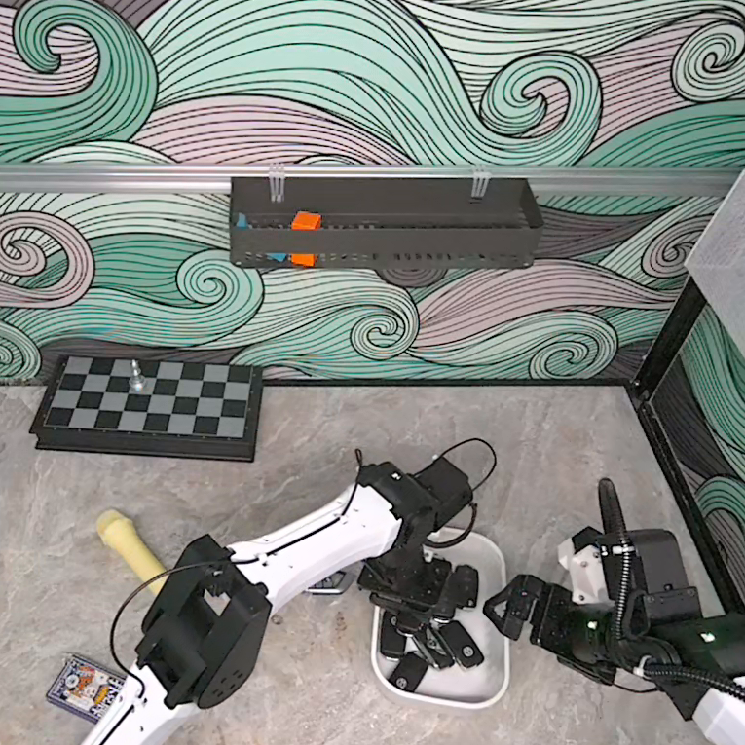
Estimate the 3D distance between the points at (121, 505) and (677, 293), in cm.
93.6
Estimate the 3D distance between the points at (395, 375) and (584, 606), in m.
0.635
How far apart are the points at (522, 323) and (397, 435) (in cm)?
28.7
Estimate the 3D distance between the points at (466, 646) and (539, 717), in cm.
11.6
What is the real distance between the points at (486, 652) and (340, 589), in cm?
20.5
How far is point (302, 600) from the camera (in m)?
0.972
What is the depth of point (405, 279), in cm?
113.5
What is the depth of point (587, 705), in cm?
87.8
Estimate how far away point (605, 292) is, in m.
1.148
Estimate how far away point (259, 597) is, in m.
0.577
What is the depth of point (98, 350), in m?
1.238
